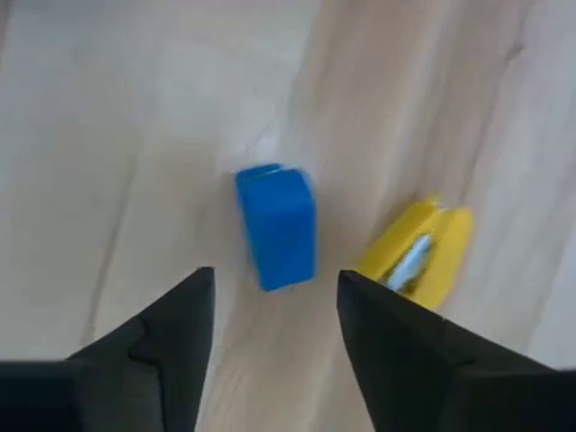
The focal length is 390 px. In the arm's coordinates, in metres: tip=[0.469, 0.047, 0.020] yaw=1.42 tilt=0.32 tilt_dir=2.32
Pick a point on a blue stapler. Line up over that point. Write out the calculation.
Blue stapler: pixel (277, 226)
Where the gripper would land: (267, 273)
Error right in the image ≈ 0.003 m
Error up in the image ≈ 0.016 m
Image right, in the arm's axes = (cos(yaw), sin(yaw)) = (cos(1.42), sin(1.42)) = (0.150, 0.989)
Image up, in the arm's axes = (-sin(yaw), cos(yaw)) = (-0.989, 0.150)
Move = error right × image right + error up × image up = 0.003 × (0.150, 0.989) + 0.016 × (-0.989, 0.150) = (-0.015, 0.005) m
New position = tip + move = (0.469, 0.047) + (-0.015, 0.005) = (0.454, 0.052) m
Distance to move = √((-0.015)² + 0.005²) = 0.016 m
Already lined up (within 0.02 m)? 0.016 < 0.02, so yes
